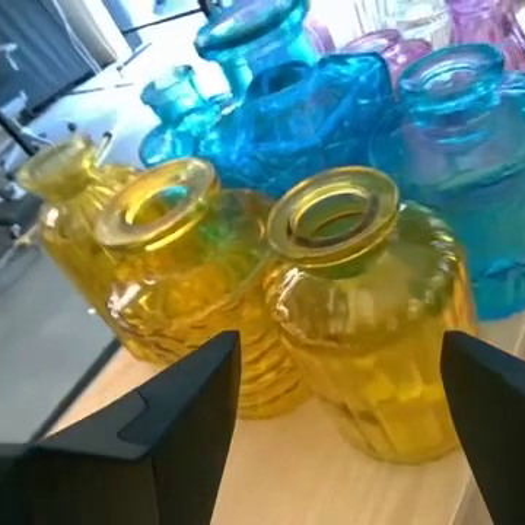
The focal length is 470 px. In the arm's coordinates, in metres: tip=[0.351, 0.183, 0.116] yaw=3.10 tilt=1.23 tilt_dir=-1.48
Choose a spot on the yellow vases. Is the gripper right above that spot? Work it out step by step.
Yellow vases: pixel (358, 292)
Where the gripper would land: (407, 492)
Gap right in the picture ≈ 0.006 m (measured in the arm's xy plane; from this camera angle, the point appears left of the landing spot)
Gap up in the picture ≈ 0.014 m
Picture right, in the arm's axes = (cos(yaw), sin(yaw)) = (cos(3.10), sin(3.10)) = (-0.999, 0.042)
Picture up, in the arm's axes = (-sin(yaw), cos(yaw)) = (-0.042, -0.999)
Move = gap right × picture right + gap up × picture up = 0.006 × (-0.999, 0.042) + 0.014 × (-0.042, -0.999) = (-0.007, -0.014) m
Target = tip + move = (0.351, 0.183) + (-0.007, -0.014) = (0.344, 0.169) m
Distance to move = √((-0.007)² + (-0.014)²) = 0.016 m
Lined up (within 0.02 m)? 0.016 < 0.02, so yes
